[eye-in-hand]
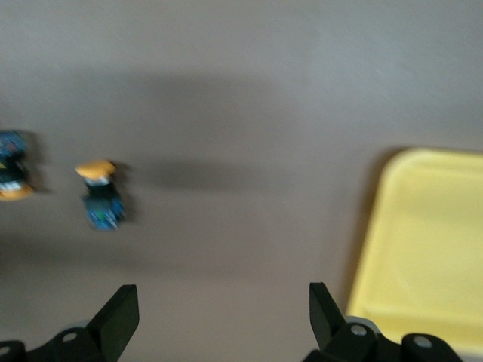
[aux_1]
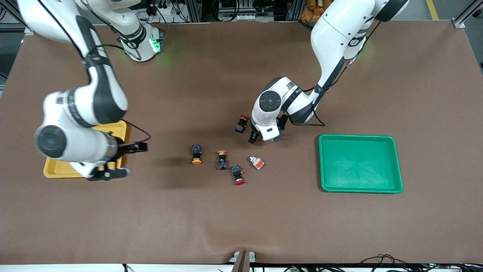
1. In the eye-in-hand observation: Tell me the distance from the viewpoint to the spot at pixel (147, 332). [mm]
I'd estimate 451 mm.
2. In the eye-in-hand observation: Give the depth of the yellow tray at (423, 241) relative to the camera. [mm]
About 364 mm.
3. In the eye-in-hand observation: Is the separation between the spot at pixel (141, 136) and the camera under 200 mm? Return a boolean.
False
